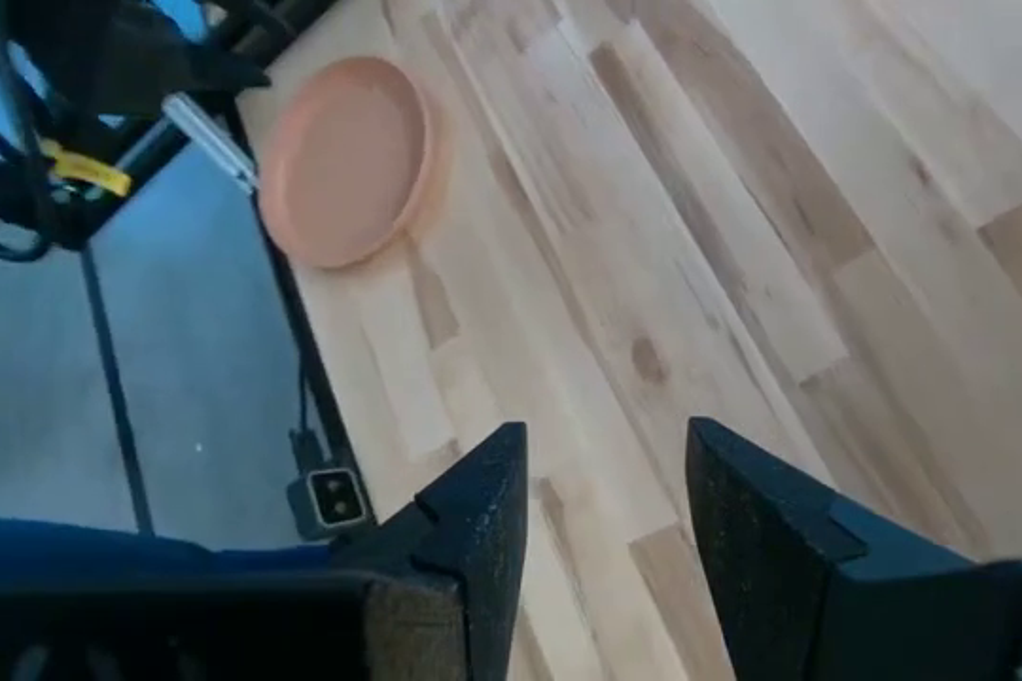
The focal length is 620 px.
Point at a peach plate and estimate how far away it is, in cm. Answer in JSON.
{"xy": [347, 159], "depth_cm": 54.2}
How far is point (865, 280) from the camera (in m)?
0.359
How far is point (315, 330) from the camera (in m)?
0.536
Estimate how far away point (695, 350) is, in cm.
39.6
